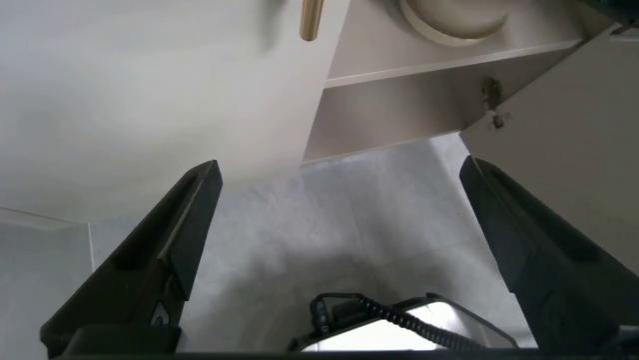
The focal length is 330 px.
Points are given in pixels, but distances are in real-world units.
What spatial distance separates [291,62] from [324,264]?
1.738 feet

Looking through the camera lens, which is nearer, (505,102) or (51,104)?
(51,104)

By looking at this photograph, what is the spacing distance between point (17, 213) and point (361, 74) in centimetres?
48.3

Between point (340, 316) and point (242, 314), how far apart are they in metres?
0.274

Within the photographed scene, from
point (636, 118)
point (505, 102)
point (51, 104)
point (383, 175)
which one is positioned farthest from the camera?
point (383, 175)

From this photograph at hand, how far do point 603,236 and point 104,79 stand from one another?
69.1 cm

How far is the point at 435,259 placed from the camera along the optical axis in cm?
76.8

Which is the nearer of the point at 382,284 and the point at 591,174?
the point at 591,174

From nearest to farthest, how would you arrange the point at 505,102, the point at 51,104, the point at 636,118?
the point at 51,104 < the point at 636,118 < the point at 505,102

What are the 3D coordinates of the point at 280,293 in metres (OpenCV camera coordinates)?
(-0.083, 0.232, 0.696)

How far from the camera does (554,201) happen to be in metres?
0.578

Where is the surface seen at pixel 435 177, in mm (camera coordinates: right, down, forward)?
(295, -18, 821)

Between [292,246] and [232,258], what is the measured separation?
130 mm

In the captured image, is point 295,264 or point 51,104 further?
point 295,264

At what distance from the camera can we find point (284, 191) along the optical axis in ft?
2.461

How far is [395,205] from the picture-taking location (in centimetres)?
78.7

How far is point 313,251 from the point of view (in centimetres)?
72.9

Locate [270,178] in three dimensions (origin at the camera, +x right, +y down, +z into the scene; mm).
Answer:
(-96, -12, 641)

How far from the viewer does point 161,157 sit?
395 mm

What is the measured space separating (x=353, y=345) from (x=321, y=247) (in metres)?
0.287

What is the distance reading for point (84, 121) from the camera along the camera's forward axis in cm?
27.3

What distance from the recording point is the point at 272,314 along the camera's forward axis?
26.95 inches

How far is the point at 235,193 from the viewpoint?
2.386ft
